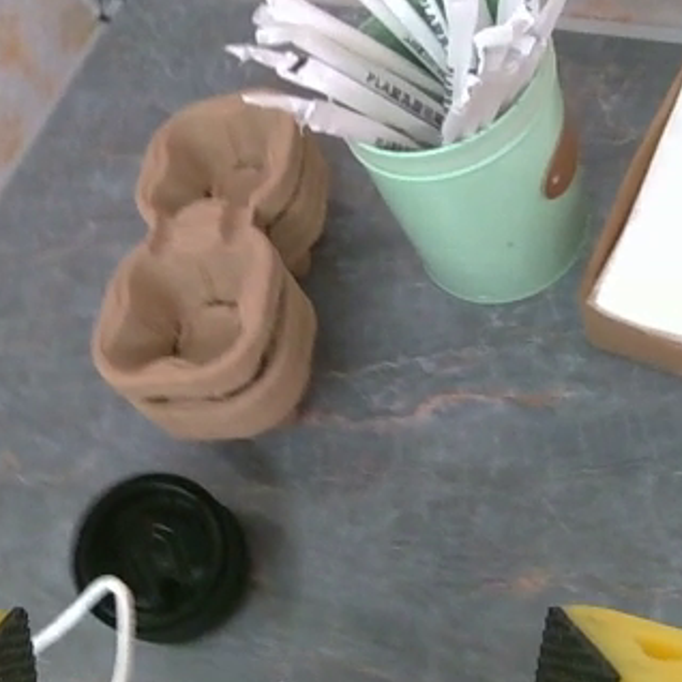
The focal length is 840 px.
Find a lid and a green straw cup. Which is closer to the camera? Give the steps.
Lid: pixel (155, 532), depth: about 48.1 cm
Green straw cup: pixel (483, 226), depth: about 42.9 cm
Compare the depths: 42.9 < 48.1
Closer to the camera: green straw cup
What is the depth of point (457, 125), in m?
0.36
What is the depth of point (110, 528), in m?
0.48
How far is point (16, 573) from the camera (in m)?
0.57
